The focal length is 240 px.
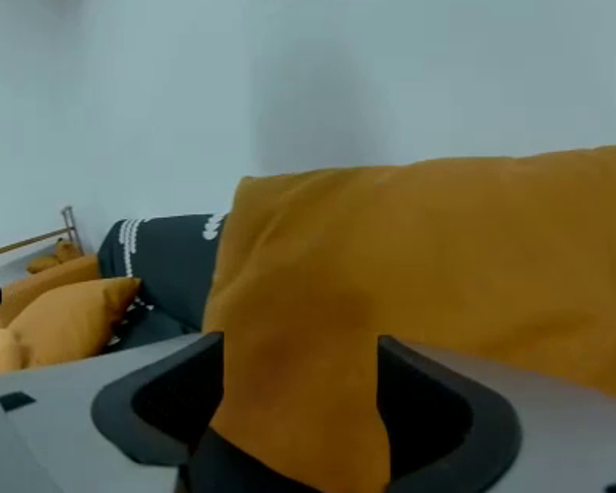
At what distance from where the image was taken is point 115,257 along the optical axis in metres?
0.82

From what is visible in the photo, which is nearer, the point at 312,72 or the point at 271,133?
the point at 312,72

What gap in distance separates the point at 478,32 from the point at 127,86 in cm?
96.2

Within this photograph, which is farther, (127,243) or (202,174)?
(127,243)

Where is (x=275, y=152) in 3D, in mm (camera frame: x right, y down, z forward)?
(-60, -171, 409)

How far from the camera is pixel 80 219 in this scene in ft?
3.68

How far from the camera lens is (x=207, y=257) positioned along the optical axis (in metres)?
0.48

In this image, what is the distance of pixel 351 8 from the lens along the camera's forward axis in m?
0.25

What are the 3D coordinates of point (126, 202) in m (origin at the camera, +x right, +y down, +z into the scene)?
(-0.702, -0.158, 0.770)

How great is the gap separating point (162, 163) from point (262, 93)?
41.3 centimetres

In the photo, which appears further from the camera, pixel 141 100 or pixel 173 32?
pixel 141 100

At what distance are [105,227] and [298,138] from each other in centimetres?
117.7

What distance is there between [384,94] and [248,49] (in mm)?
278

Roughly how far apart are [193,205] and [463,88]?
0.62 m

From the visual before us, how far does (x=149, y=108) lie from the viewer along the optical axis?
55.4cm

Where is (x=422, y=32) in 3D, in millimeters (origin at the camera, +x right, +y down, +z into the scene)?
(156, -282, 227)

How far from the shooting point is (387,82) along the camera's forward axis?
27.8 centimetres

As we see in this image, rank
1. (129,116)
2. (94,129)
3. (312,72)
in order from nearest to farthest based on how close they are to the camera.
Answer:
(312,72)
(129,116)
(94,129)

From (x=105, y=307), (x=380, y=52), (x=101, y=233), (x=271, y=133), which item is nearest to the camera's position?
(x=380, y=52)

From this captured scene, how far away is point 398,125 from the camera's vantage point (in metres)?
0.29

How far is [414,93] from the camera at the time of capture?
0.879ft

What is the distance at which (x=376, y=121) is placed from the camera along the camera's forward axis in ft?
1.01

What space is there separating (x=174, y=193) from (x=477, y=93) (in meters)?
0.71
